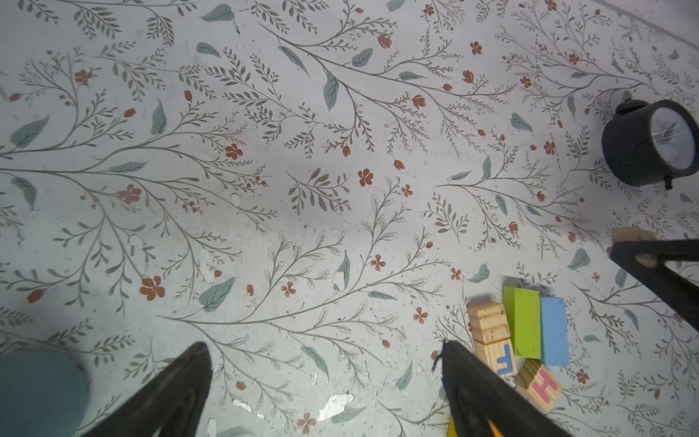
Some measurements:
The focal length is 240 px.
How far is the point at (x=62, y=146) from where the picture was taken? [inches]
8.1in.
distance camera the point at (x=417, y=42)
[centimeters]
28.4cm.
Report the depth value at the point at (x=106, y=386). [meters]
0.187m.
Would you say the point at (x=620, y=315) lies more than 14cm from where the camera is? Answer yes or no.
Yes.
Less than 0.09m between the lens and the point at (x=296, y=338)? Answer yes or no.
No.
